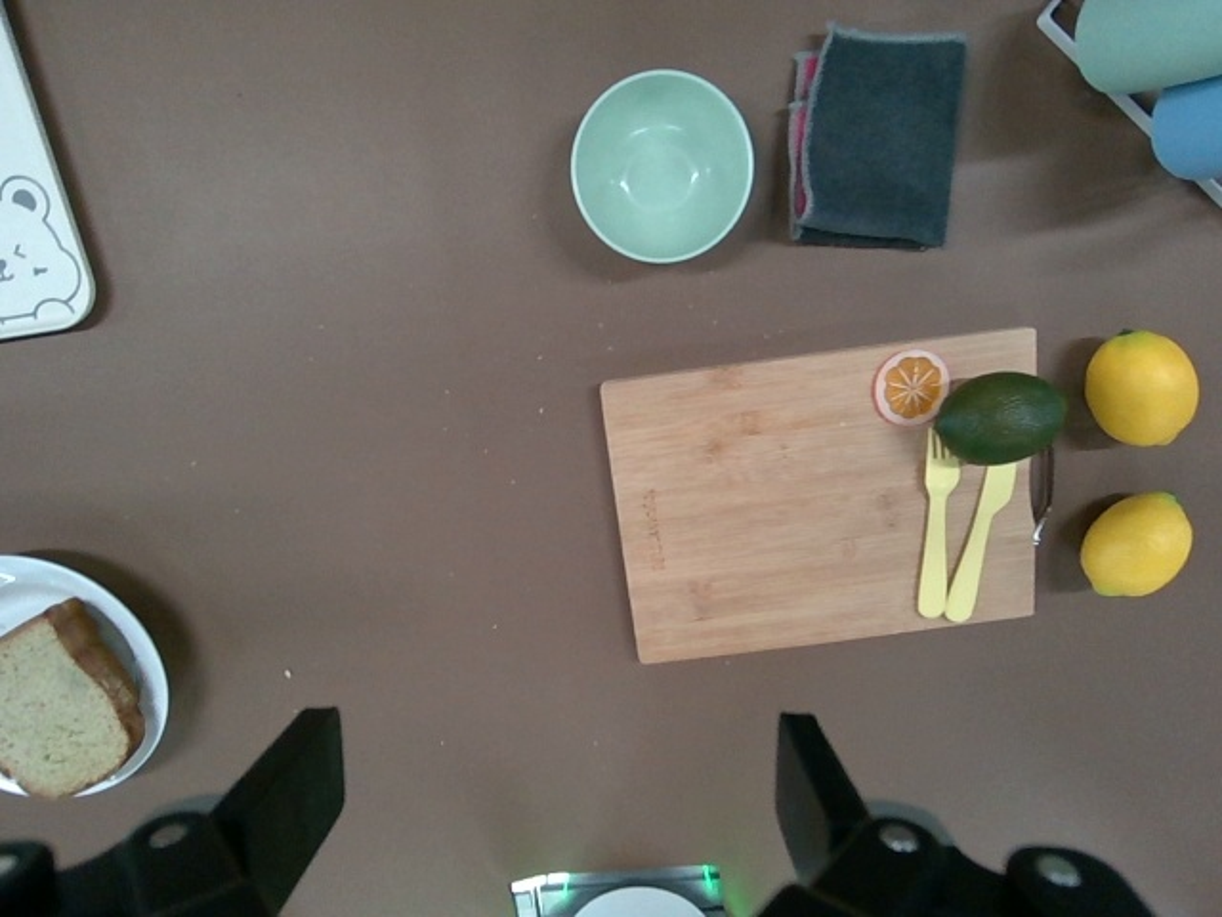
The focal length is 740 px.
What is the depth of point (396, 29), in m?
0.514
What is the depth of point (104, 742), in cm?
59.6
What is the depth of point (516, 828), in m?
0.675
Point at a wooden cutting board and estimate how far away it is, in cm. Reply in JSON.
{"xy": [770, 497], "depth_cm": 58.0}
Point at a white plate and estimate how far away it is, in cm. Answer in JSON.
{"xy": [31, 583], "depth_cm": 60.2}
